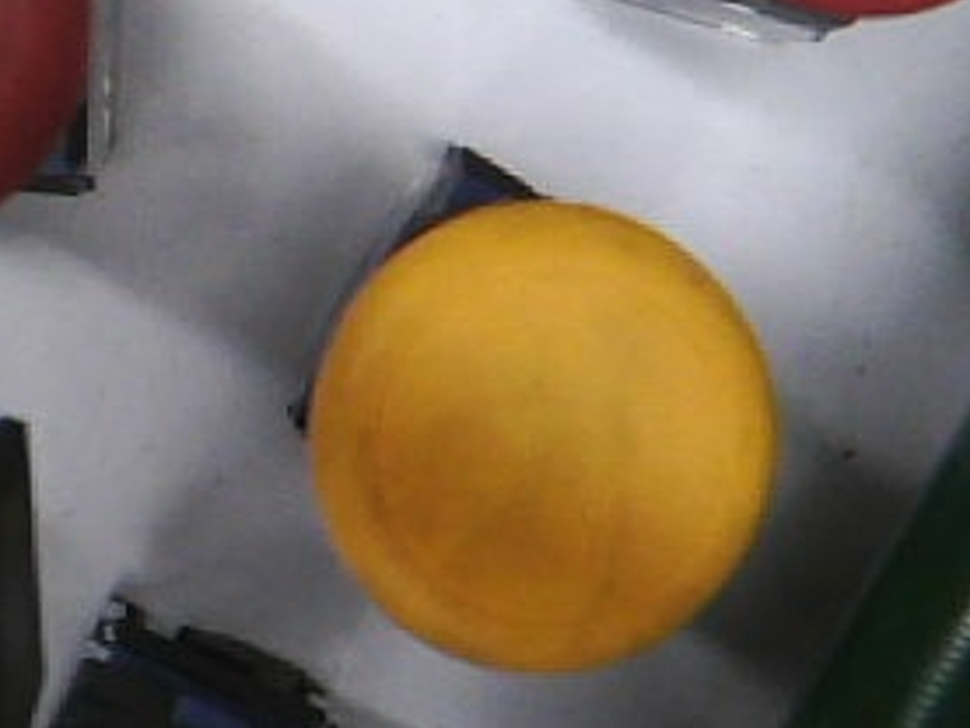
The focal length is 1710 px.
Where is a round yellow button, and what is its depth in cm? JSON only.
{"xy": [544, 393], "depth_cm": 13.8}
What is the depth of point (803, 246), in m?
0.22
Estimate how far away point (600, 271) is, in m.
0.14
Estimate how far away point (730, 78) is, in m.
0.22
